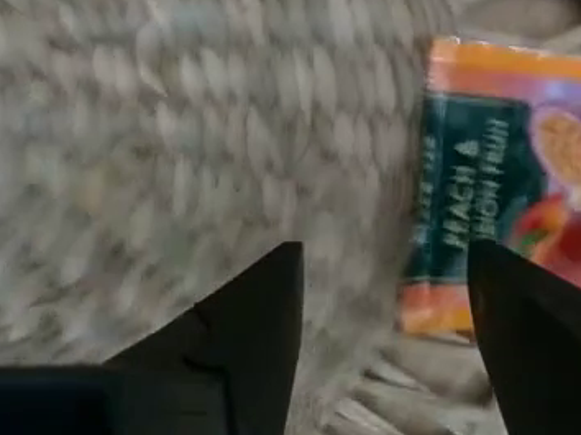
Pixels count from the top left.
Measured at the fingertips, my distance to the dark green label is 2.5 centimeters.
